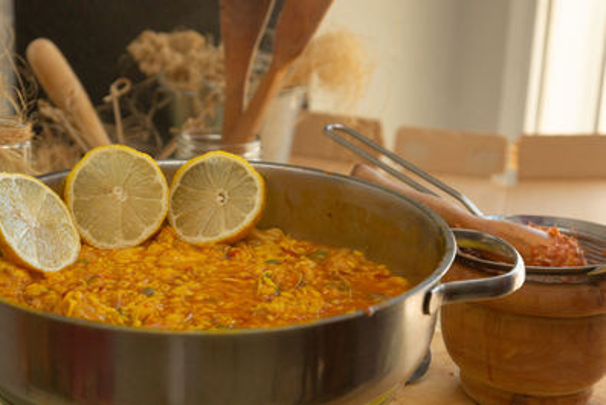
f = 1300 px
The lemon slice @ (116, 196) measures 6.3 centimetres across.
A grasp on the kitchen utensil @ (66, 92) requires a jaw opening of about 2.6 centimetres.
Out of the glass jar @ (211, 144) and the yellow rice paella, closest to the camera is the yellow rice paella.
